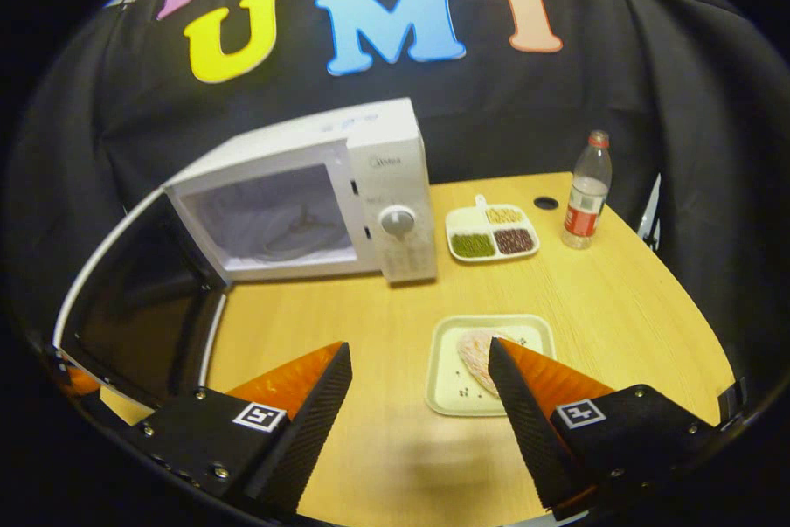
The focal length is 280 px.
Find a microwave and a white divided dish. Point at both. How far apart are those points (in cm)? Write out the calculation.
Microwave: pixel (298, 204), depth ≈ 57.0 cm
White divided dish: pixel (469, 219), depth ≈ 54.7 cm
Gap across the image ≈ 36.6 cm
Depth gap = 57.0 - 54.7 = 2.3 cm
Straight-line distance = √(gap across the image² + depth gap²) = √(36.6² + 2.3²) = 36.7 cm
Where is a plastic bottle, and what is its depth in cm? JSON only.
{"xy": [593, 164], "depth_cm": 35.5}
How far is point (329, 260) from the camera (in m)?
0.42
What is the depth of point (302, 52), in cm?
51.2
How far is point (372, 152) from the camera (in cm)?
28.7
